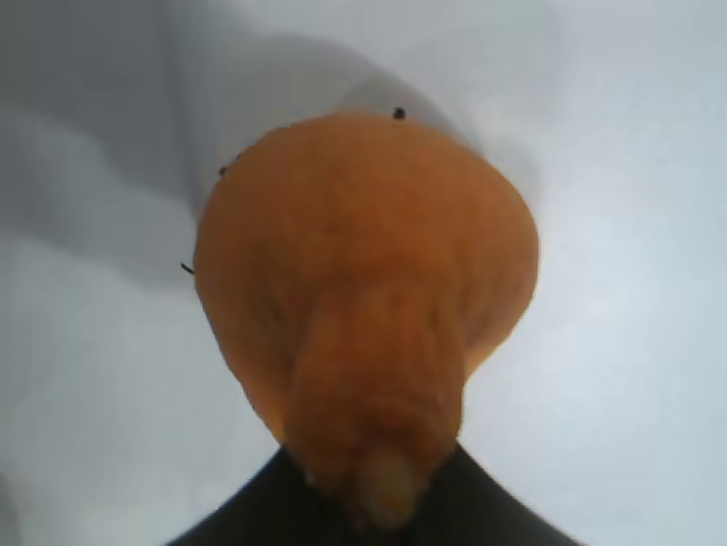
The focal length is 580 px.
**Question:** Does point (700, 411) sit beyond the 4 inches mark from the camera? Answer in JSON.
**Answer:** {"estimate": true}

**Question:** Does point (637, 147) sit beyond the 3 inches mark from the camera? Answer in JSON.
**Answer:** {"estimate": true}

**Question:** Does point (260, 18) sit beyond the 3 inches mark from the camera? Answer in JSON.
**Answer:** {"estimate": true}

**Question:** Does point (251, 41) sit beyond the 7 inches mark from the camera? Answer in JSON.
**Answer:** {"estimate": false}

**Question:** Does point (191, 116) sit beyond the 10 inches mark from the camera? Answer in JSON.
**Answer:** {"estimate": false}

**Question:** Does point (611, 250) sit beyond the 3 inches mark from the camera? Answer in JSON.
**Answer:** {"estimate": true}

